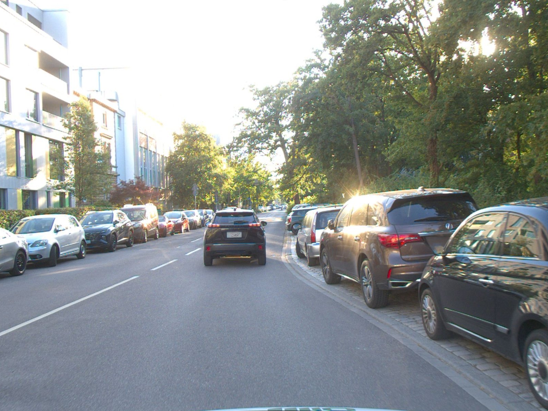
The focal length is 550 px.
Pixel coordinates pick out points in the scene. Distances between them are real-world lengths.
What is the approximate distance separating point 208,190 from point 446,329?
68.7 meters

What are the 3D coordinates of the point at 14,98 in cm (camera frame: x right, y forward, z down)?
(-1663, 3570, -655)

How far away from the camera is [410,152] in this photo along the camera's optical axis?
16499 mm

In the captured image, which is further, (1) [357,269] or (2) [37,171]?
(2) [37,171]

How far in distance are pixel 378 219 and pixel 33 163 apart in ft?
117

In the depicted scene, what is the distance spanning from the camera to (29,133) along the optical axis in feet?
125

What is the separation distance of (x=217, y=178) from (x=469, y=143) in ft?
198

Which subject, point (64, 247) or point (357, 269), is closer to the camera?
point (357, 269)

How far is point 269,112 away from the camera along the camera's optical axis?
75.6 metres

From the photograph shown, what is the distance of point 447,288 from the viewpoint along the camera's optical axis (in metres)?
5.77

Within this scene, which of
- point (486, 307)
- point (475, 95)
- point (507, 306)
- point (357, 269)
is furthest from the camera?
point (475, 95)

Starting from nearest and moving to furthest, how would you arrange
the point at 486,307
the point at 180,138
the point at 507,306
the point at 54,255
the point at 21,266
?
the point at 507,306
the point at 486,307
the point at 21,266
the point at 54,255
the point at 180,138

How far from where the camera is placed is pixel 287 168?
75866 mm

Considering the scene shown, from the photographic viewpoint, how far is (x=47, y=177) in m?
40.8

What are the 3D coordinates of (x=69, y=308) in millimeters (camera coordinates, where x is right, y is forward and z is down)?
(-3338, 9104, 1606)

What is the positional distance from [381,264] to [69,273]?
32.9 ft

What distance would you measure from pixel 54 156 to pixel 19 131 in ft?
13.1

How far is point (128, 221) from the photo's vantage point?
83.7 feet

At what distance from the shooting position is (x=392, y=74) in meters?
17.7

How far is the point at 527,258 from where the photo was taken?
14.6 feet

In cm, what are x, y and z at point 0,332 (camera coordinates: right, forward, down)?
(-362, 737, 160)

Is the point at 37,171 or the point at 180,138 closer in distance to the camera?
the point at 37,171

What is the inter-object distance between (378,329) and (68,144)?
37093mm
